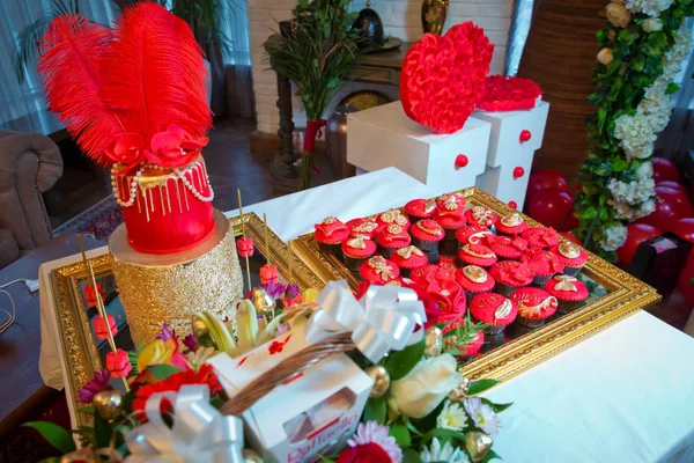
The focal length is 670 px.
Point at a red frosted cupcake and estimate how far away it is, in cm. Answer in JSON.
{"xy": [533, 306], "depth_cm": 116.3}
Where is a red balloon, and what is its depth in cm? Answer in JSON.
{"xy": [669, 208], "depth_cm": 225.6}
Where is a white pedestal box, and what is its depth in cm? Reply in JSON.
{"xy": [416, 147], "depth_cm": 169.3}
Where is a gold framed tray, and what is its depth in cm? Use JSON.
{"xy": [523, 340], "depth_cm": 112.1}
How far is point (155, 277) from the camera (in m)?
1.046
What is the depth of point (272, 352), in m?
0.796
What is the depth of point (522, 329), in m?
1.162
